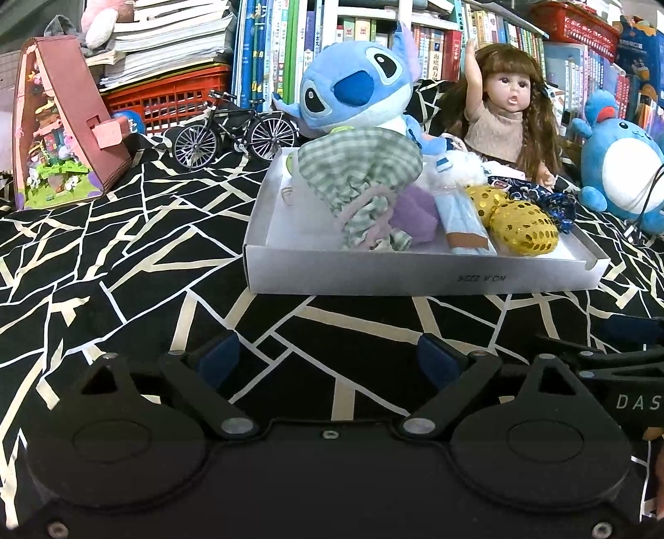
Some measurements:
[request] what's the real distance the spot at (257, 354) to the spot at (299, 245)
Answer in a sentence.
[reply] It comes to 98 mm.
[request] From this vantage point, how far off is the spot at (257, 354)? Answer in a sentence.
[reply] The depth is 152 mm.
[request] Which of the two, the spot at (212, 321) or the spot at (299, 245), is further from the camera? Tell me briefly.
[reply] The spot at (299, 245).
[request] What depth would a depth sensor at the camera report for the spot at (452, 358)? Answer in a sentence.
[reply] I'd estimate 105 mm.
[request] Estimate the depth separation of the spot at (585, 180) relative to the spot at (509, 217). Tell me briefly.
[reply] 176 mm farther.
